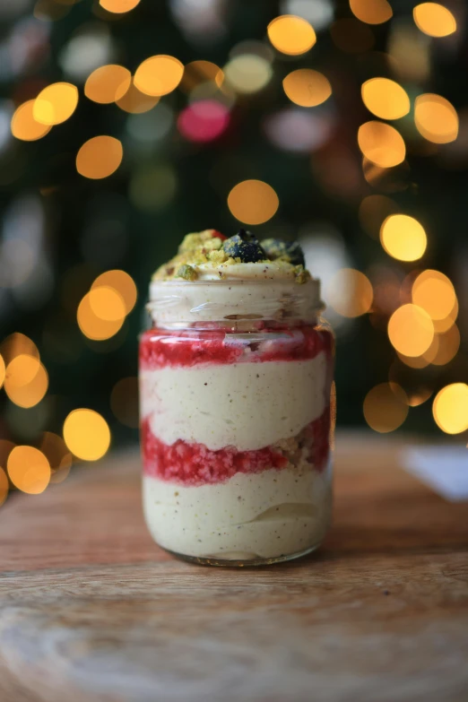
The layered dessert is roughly 6.5 centimeters across.
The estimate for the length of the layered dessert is 11.5 centimeters.
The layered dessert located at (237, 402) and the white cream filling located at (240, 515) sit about 4.0 centimeters from each other.
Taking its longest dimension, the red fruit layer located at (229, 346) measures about 6.7 centimeters.
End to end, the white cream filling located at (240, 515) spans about 6.5 centimeters.
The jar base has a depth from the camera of 30.5 centimeters.
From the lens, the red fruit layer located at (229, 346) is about 29.6 centimeters away.
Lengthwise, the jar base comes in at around 5.6 centimeters.
